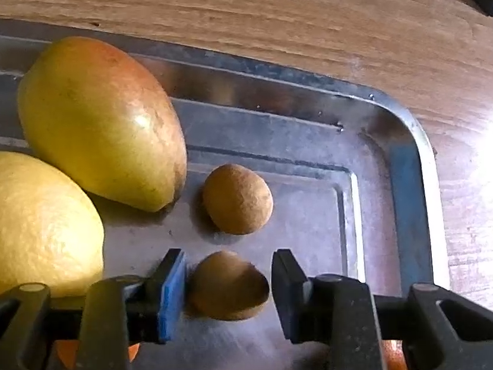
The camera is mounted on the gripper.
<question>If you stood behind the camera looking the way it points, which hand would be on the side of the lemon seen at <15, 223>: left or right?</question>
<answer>left</answer>
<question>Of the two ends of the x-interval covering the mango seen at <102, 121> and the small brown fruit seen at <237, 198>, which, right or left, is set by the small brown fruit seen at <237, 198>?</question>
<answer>right</answer>
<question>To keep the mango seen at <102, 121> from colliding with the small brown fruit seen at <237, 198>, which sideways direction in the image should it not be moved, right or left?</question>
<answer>right</answer>
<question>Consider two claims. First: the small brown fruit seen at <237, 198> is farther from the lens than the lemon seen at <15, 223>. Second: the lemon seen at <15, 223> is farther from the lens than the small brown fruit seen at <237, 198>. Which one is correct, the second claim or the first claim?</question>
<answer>the first claim</answer>
